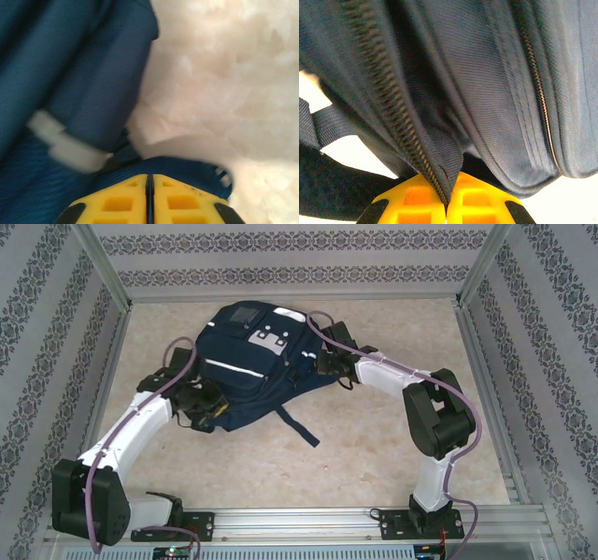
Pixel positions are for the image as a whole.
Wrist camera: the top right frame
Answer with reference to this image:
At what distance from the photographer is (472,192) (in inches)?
2.78

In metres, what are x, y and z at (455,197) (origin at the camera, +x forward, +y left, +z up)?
(0.065, -0.004, -0.030)

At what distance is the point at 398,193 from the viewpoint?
0.220ft

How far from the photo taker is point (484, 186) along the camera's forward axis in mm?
73

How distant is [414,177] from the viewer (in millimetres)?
80

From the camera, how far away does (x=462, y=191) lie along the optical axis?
0.070 m

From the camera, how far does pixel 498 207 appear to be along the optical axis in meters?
0.059

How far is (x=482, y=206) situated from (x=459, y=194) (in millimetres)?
10

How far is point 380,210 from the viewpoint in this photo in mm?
57

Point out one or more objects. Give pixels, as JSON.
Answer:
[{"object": "zipper", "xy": [392, 107]}]

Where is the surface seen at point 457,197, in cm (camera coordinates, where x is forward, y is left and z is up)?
(6.5, -0.4, -3.0)

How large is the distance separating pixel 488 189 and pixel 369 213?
43mm

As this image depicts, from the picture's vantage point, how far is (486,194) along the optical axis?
6.9cm
